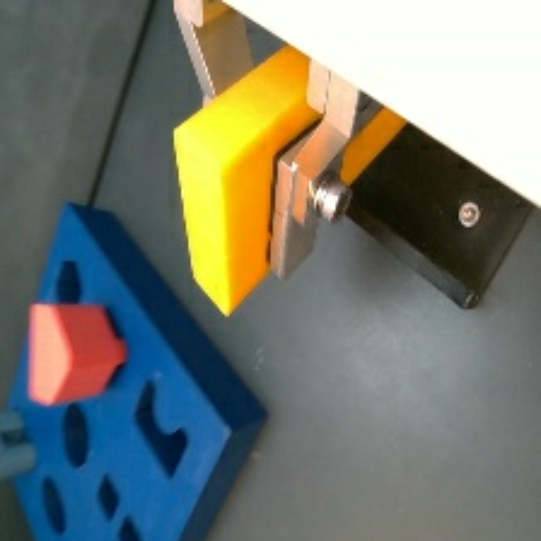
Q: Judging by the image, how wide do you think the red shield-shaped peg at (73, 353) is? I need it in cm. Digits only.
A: 6.9
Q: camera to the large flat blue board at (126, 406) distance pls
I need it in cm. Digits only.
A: 29.5
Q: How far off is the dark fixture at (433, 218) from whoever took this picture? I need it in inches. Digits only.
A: 8.4
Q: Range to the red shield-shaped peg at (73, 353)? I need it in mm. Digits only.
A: 255
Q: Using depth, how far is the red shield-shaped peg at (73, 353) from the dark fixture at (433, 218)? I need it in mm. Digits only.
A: 234
